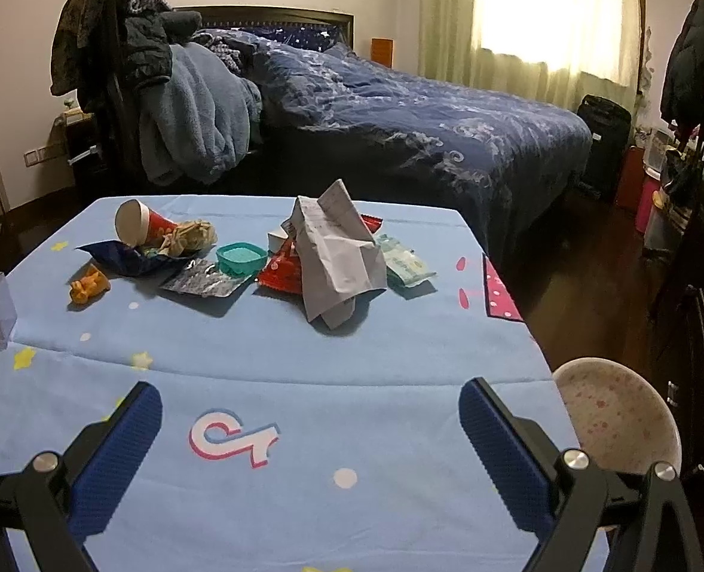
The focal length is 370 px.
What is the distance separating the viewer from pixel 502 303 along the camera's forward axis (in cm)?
33.5

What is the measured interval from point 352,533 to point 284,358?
0.135 m

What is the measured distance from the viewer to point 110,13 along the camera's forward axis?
502 mm

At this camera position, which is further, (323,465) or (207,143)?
(207,143)

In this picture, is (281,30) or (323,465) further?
(281,30)

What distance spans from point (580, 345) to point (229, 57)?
1.385 meters

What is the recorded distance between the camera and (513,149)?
73.2 cm

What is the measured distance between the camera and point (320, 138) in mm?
823

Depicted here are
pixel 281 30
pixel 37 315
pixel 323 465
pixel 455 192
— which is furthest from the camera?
pixel 281 30

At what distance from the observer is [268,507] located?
168mm

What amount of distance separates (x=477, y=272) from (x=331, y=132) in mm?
570

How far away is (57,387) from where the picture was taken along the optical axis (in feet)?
0.662

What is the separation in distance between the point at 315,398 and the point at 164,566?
144mm

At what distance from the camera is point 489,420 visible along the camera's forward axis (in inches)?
3.66

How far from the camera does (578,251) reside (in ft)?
5.132

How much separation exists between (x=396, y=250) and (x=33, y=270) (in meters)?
0.424

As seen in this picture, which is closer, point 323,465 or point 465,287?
point 323,465

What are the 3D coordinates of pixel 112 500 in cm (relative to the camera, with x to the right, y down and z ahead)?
(-5.7, 5.3, 6.4)

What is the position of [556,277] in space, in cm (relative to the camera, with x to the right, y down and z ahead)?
(83.8, -3.2, 133.9)

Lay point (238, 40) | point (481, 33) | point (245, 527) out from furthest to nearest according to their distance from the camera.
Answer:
point (481, 33) → point (238, 40) → point (245, 527)

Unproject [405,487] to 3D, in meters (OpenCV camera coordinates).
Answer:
(0.033, 0.114, 0.186)

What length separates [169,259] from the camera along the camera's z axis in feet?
1.048

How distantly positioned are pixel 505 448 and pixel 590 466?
2.5 centimetres
